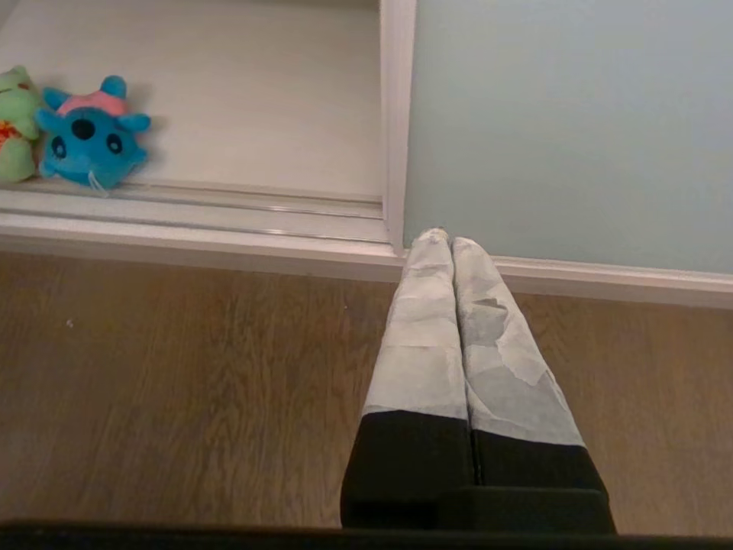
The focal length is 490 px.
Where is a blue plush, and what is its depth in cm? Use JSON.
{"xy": [92, 155], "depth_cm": 68.9}
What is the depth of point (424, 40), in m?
0.407
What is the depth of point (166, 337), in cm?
74.0
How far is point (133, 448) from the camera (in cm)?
66.9
